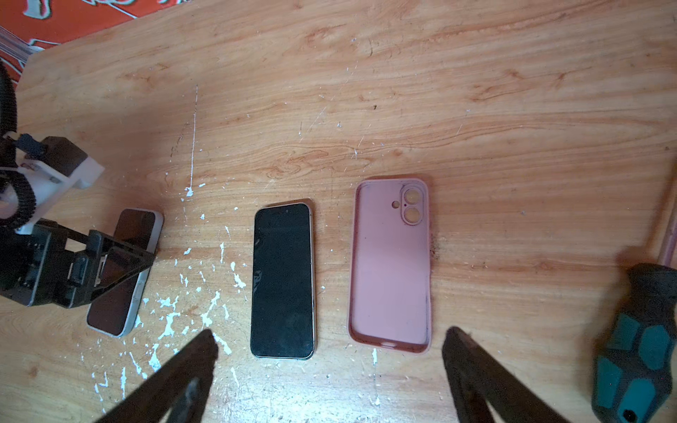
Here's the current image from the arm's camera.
(1) Find x, y, z, in m, such that the bare phone is at the fingertip point plus (x, y, z) along the camera axes x right, y down, z forward.
Solution: (-0.049, 0.025, 0.157)
